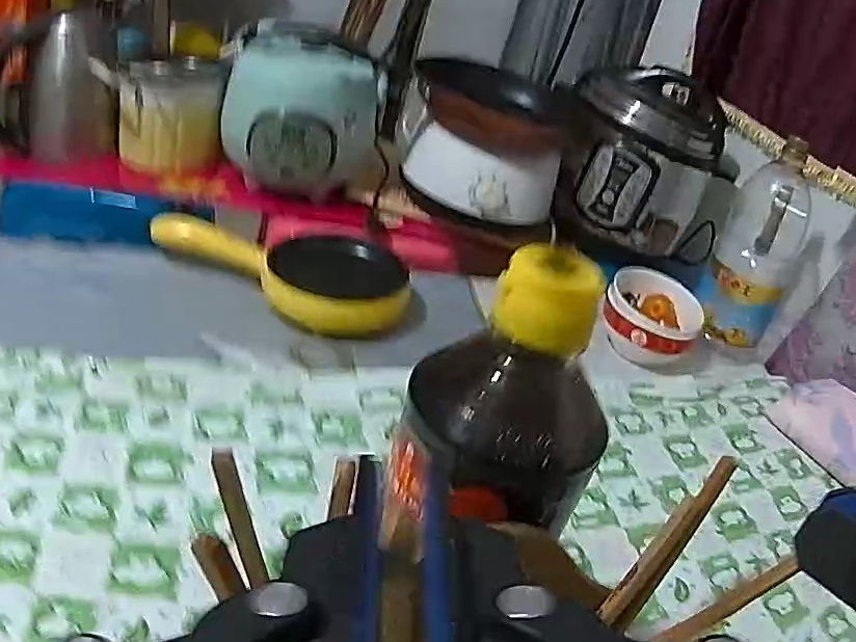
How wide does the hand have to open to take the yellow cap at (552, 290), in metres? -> 0.032 m
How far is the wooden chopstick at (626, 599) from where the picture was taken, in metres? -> 0.214 m
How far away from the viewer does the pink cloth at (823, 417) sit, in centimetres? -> 58.8 cm
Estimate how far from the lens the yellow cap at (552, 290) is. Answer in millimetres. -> 192 mm
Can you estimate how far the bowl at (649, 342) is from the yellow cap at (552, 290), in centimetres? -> 52.2 cm
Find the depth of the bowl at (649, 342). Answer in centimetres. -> 66.2 cm
